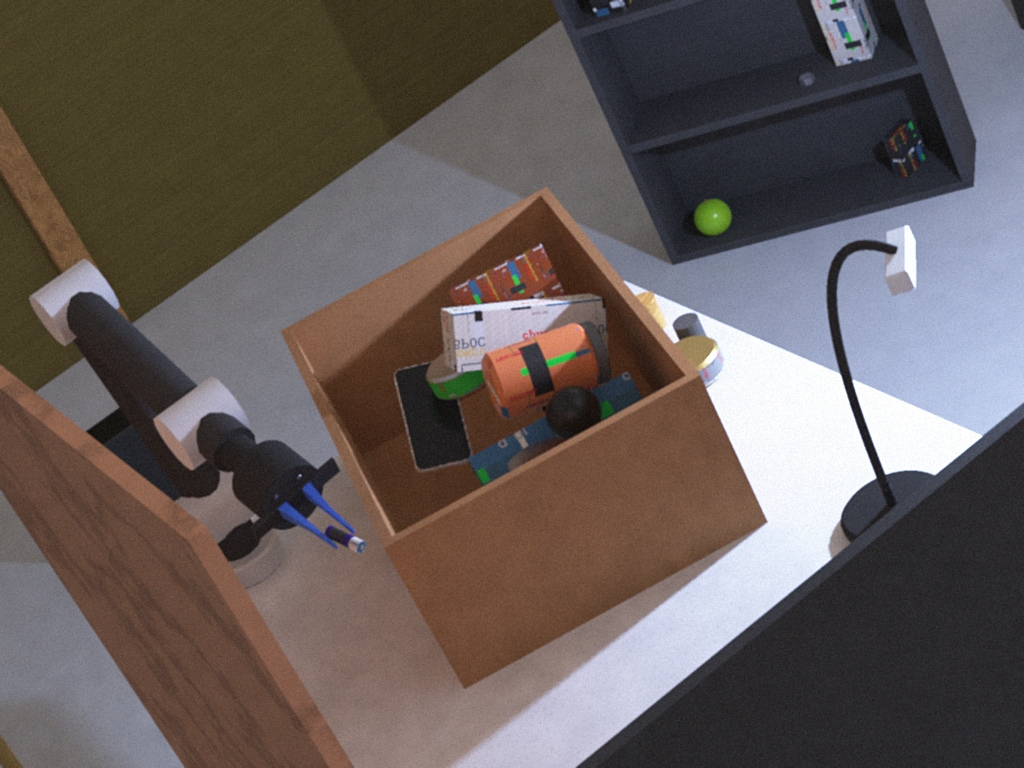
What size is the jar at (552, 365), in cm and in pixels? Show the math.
Physical span ≈ 14.8 cm
Edge pixels: (488, 388), (605, 348)
Apparent span = √((605 - 488)² + (388 - 348)²) = 124 px
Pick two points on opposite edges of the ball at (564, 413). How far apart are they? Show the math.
Physical span ≈ 6.4 cm
Edge pixels: (547, 422), (596, 398)
Apparent span = √((596 - 547)² + (422 - 398)²) = 55 px
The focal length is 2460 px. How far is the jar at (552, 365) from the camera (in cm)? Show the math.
Distance from the camera = focal length · physical span / apparent span = 2460 · 14.8 / 124 = 293.6 cm
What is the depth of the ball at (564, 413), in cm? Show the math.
Distance from the camera = focal length · physical span / apparent span = 2460 · 6.4 / 55 = 286.3 cm
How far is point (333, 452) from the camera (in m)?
4.86
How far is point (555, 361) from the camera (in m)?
2.93
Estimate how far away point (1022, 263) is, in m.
4.39
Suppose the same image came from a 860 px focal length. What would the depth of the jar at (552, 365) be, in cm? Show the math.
Distance from the camera = focal length · physical span / apparent span = 860 · 14.8 / 124 = 102.6 cm
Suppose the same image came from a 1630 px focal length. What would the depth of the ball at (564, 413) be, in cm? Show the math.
Distance from the camera = focal length · physical span / apparent span = 1630 · 6.4 / 55 = 189.7 cm
